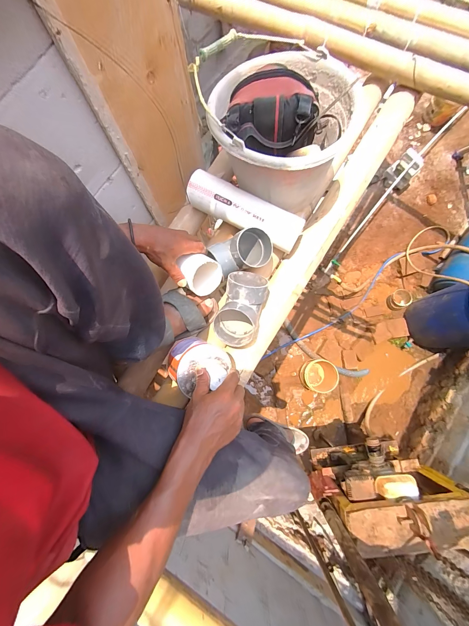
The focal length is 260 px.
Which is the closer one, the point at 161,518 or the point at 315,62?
the point at 161,518

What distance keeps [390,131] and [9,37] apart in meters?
0.767

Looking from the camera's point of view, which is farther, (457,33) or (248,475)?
(457,33)

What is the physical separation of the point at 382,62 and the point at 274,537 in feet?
9.703

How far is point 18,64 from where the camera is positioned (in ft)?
1.044

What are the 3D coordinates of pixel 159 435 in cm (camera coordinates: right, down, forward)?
(-10.1, 16.4, 35.1)

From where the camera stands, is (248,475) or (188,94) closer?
(248,475)

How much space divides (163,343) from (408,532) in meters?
1.488

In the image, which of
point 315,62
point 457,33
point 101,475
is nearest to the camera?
point 101,475

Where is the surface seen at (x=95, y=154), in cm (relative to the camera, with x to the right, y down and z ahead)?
(-25.1, -28.5, 47.1)

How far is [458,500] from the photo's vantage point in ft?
4.075

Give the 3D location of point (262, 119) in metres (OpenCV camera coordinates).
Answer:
(0.049, -0.332, 0.449)

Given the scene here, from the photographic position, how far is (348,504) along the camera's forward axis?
1.323m

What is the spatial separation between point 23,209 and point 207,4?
0.953 meters

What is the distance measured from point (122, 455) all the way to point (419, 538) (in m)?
1.552

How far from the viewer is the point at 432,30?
66.8 centimetres

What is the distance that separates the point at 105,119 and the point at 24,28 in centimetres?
13.8

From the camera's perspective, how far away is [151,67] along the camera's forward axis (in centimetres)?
45.7

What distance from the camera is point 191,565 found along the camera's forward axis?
1.501 metres

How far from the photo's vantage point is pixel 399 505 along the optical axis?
1.264 meters

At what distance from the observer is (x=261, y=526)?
222.0cm

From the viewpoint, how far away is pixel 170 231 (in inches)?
18.50

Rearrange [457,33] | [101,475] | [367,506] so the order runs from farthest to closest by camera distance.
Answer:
[367,506] > [457,33] > [101,475]
